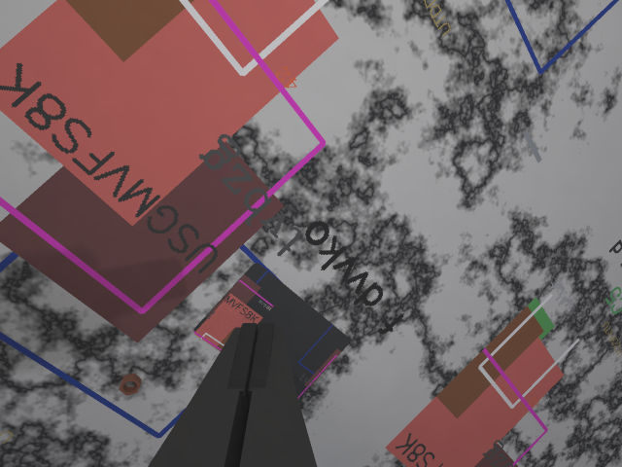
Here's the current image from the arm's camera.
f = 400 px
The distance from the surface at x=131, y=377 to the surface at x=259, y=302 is 8.0 cm.
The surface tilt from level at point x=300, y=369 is 0°.
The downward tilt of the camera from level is 67°.
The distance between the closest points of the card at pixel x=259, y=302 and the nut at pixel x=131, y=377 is 3.8 cm.
